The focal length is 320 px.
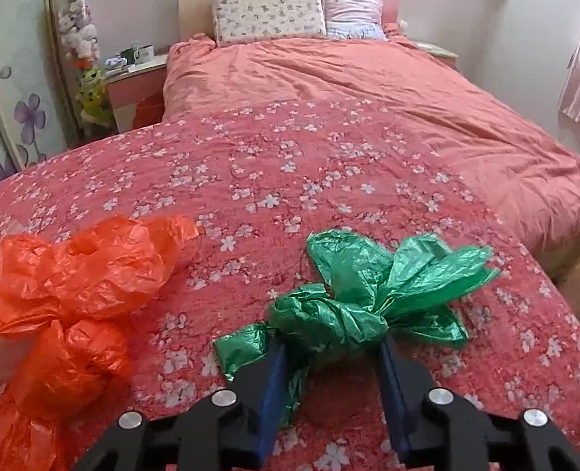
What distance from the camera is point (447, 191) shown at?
0.213m

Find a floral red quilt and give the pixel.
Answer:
(282, 191)

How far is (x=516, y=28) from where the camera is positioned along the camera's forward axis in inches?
71.94

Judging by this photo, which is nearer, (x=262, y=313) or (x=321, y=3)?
(x=262, y=313)

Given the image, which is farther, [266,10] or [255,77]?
[266,10]

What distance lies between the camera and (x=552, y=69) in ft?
5.372

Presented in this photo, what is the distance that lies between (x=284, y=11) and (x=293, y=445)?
82.11 inches

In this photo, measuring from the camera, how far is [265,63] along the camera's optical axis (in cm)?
132.5

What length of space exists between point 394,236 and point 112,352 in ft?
0.518

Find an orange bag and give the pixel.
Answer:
(71,294)

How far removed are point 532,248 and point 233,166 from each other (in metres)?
0.661

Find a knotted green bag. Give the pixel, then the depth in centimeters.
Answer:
(335, 319), 10.6 centimeters

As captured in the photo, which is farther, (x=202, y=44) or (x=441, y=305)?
(x=202, y=44)

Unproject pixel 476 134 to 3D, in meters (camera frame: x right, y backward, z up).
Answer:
(0.596, -0.882, 0.348)

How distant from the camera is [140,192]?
0.214 metres

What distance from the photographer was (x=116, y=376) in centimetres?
10.6

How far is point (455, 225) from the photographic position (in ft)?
0.614

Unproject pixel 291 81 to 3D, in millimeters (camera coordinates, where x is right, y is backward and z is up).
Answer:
(-9, -1136, 594)

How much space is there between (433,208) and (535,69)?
9.380ft

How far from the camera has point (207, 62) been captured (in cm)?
135.8
